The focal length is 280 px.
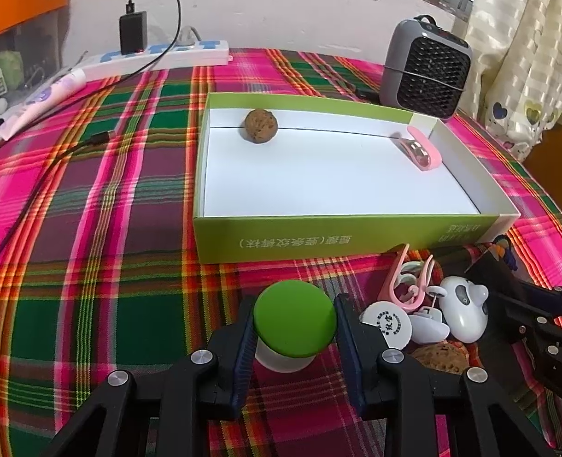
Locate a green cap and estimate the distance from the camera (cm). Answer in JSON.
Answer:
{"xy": [296, 329], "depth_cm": 9.8}

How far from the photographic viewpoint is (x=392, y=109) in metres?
0.247

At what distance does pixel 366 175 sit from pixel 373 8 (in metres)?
0.522

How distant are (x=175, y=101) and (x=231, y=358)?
278 millimetres

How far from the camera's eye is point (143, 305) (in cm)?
12.9

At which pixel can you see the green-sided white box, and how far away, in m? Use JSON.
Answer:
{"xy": [342, 235], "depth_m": 0.146}

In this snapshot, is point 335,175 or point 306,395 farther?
point 335,175

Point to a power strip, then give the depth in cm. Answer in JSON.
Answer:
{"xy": [196, 56], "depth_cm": 34.6}

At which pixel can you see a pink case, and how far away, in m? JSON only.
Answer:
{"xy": [423, 150], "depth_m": 0.233}

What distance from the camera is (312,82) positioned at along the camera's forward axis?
359mm

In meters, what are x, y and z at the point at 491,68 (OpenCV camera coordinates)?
(0.558, -0.436, 0.514)

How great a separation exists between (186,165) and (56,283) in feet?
0.408

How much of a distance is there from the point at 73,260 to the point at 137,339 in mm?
68

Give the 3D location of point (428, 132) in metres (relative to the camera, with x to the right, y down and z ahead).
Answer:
(0.162, -0.107, 0.271)

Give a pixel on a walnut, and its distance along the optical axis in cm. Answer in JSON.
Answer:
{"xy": [261, 125], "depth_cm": 21.4}

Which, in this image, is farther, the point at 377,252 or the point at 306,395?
the point at 377,252

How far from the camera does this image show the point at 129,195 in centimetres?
17.5

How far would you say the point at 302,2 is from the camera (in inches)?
17.40

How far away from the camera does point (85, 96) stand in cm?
27.3

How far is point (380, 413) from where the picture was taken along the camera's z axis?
6.1cm

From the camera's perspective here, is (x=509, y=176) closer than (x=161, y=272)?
No

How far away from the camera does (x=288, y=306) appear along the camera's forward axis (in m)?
0.105

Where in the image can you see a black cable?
[27, 214]
